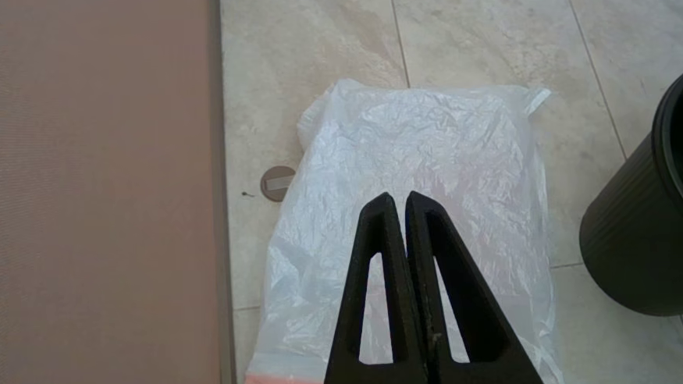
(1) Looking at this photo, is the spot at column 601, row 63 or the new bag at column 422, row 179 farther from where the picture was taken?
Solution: The spot at column 601, row 63
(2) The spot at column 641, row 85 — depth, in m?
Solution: 0.815 m
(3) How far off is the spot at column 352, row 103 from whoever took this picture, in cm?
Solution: 69.6 cm
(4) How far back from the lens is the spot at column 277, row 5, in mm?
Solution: 918 mm
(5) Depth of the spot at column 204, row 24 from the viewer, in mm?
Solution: 783 mm
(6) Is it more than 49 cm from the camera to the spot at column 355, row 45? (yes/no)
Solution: Yes
